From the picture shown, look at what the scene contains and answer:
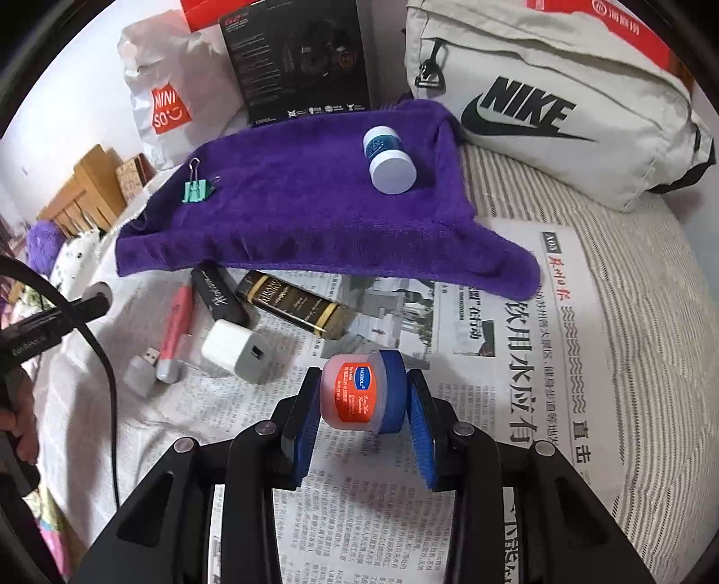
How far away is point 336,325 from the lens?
15.6cm

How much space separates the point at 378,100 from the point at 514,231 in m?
0.347

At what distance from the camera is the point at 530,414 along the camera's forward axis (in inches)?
4.55

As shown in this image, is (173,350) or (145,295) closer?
(173,350)

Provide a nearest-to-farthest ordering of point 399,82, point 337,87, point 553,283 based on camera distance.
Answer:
point 553,283, point 337,87, point 399,82

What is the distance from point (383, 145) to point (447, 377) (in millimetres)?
182

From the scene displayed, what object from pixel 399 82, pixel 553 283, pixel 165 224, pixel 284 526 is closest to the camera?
pixel 284 526

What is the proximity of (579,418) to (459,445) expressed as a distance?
96 mm

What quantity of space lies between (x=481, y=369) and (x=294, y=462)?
4.15 inches

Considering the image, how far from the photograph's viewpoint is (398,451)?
4.57 inches

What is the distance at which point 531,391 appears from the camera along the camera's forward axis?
122mm

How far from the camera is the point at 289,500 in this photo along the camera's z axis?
10.5 centimetres

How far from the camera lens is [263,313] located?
17.3 cm

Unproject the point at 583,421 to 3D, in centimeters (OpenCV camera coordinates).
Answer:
(11.7, 6.2, 10.5)

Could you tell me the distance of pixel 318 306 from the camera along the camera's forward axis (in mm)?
159

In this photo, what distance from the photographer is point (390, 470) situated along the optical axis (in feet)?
0.363

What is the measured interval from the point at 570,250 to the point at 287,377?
0.209m

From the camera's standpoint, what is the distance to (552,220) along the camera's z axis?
190 mm

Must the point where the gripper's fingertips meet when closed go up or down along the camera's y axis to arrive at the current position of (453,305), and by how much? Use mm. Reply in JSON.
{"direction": "up", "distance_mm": 37}

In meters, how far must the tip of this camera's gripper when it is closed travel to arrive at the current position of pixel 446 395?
0.041

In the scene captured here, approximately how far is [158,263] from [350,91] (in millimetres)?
339

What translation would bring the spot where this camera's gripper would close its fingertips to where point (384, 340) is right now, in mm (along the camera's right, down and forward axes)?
(9, -18, 23)

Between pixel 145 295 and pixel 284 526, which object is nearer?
pixel 284 526

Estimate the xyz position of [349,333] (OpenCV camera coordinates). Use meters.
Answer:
(-0.009, 0.015, 0.158)

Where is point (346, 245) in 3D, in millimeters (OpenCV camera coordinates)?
(-11, -36, 160)

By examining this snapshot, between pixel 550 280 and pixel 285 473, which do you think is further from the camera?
pixel 550 280

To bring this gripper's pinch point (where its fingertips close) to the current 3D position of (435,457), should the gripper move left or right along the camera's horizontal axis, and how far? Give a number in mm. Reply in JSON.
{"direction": "right", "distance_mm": 19}
